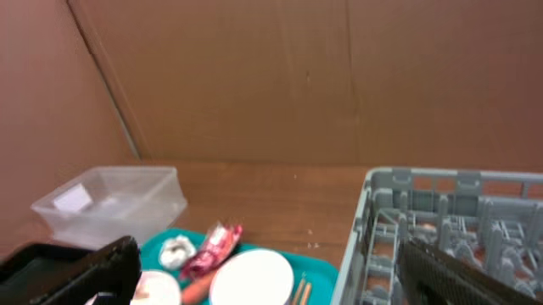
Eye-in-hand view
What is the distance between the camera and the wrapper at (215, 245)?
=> approximately 51.2 centimetres
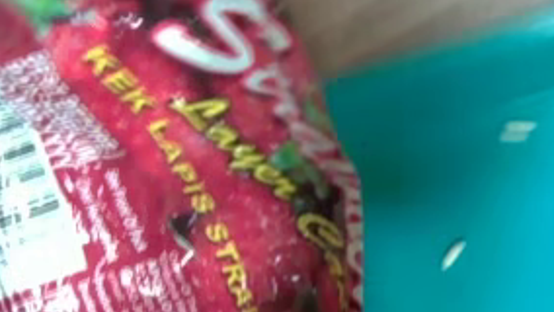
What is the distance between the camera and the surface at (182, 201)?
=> approximately 10.9 centimetres
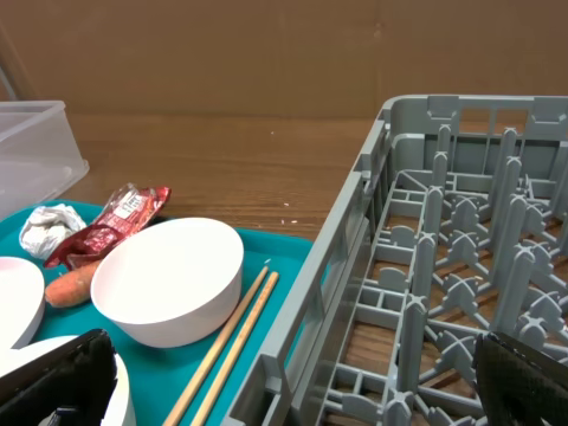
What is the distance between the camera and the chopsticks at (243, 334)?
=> approximately 29.5 centimetres
